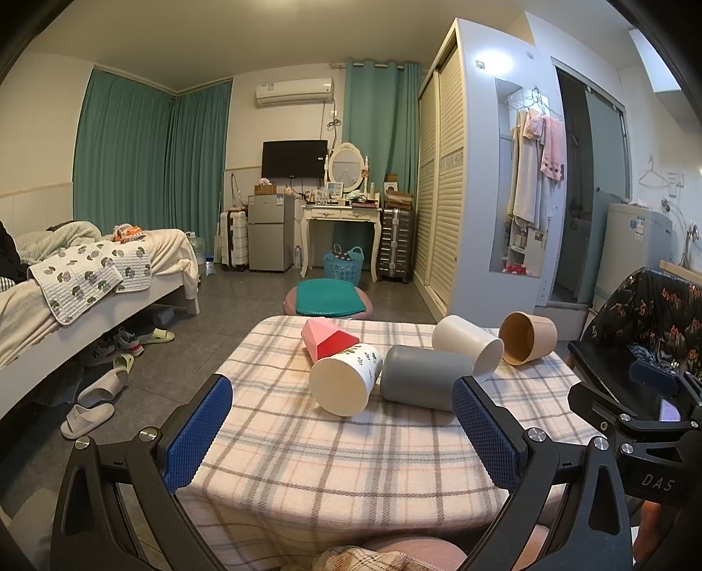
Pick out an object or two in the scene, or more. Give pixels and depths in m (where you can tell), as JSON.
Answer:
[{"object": "white dressing table", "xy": [340, 215], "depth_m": 2.409}, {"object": "bed", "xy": [88, 281]}, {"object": "louvred wardrobe", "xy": [443, 175], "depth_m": 1.722}, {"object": "leaf-print white cup", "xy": [345, 380], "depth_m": 0.272}, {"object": "round stool", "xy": [329, 301], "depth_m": 0.741}, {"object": "wall TV", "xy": [295, 158], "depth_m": 2.607}]

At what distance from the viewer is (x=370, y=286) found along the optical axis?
7.978ft

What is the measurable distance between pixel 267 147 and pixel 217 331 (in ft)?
7.133

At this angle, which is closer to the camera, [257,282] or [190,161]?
[257,282]

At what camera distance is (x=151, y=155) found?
2.401 m

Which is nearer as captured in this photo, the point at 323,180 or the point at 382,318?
the point at 382,318

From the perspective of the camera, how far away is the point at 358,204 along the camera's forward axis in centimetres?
237.5

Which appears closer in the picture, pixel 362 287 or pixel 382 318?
pixel 382 318

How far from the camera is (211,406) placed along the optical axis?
0.087 metres

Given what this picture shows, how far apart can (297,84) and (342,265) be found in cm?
214.3

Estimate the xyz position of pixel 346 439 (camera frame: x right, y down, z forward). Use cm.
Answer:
(0.5, 14.2, 25.2)

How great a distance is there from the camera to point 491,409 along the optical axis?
0.254 feet

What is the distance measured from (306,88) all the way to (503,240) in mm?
2515

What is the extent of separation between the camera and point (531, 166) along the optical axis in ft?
3.451

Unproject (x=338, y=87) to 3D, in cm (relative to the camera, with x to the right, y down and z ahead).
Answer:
(-3.3, -236.2, 230.6)

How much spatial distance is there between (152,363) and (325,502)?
131.1 centimetres

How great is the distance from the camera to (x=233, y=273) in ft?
8.882

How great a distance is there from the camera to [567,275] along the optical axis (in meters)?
1.954
